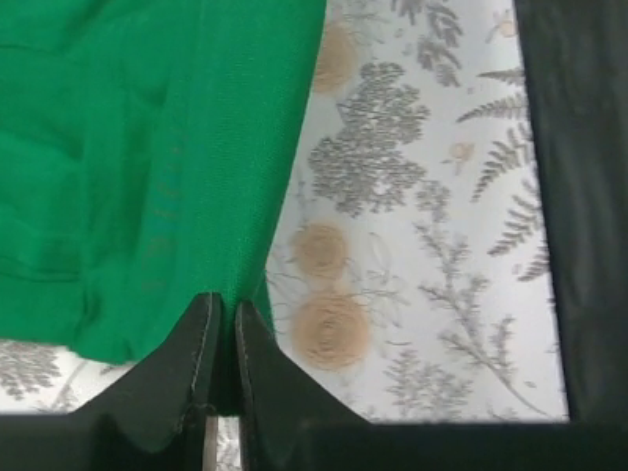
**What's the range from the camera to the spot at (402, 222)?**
Maybe 0.330 metres.

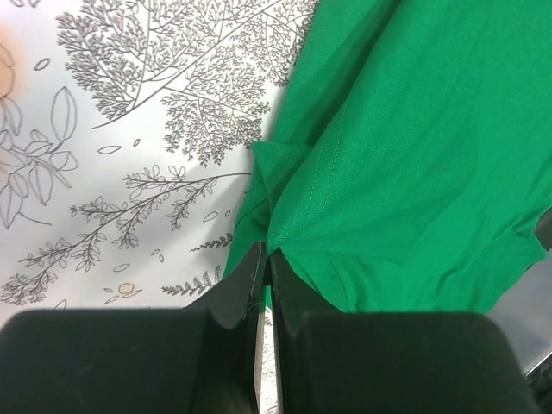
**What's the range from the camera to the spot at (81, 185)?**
Maybe 0.143 metres.

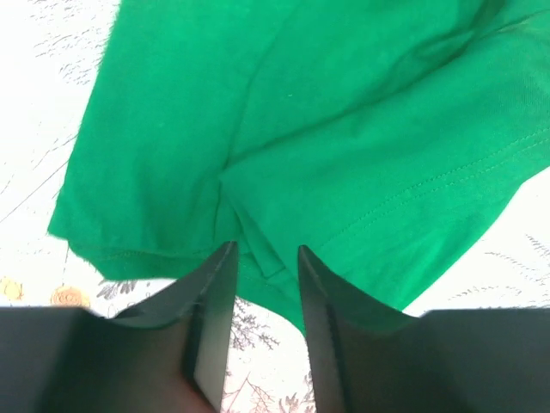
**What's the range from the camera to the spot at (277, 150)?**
Maybe 0.190 metres.

